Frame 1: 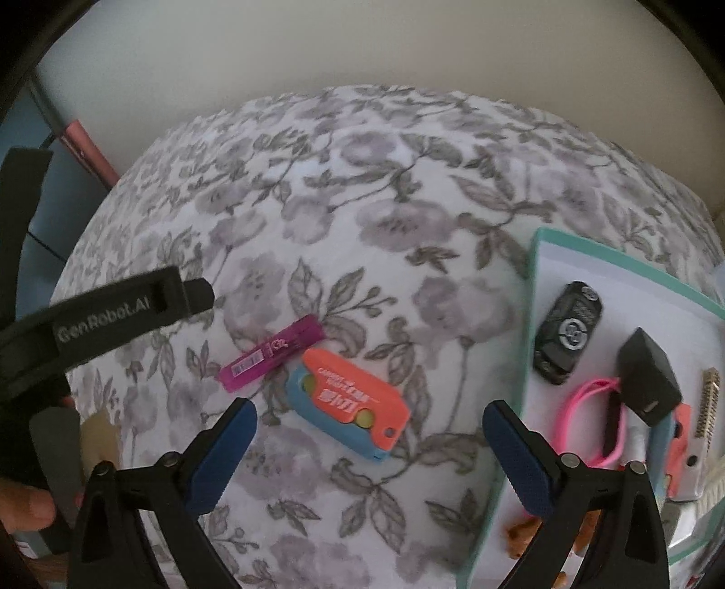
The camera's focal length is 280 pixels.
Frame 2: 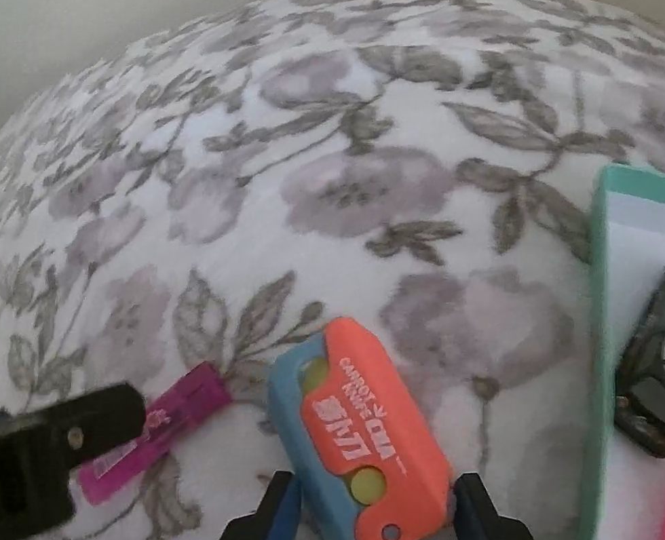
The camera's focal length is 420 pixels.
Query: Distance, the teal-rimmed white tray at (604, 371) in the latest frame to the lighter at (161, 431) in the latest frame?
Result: Around 14.7 cm.
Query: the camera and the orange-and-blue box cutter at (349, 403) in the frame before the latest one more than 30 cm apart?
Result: no
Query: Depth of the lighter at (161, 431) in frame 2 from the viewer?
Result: Roughly 13.7 cm from the viewpoint.
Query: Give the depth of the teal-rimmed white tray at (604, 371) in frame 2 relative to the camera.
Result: It's 9.0 cm away.
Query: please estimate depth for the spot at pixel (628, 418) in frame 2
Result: Estimated at 9.1 cm.
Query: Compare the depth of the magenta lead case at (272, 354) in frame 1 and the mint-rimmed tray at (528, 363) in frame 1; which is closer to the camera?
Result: The mint-rimmed tray is closer.
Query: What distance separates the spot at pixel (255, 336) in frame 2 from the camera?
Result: Roughly 15.8 cm.
